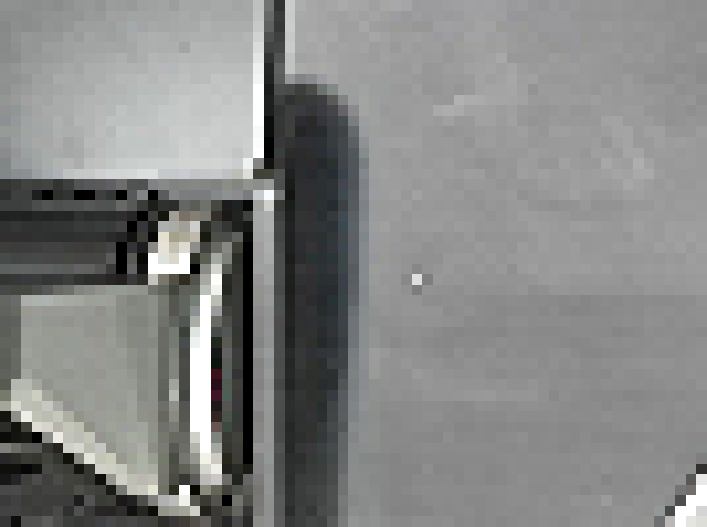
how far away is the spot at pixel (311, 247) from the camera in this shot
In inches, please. Roughly 15.2 inches.
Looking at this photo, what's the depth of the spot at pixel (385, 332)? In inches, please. Roughly 15.1 inches.
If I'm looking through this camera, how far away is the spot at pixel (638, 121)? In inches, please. Roughly 15.0 inches.
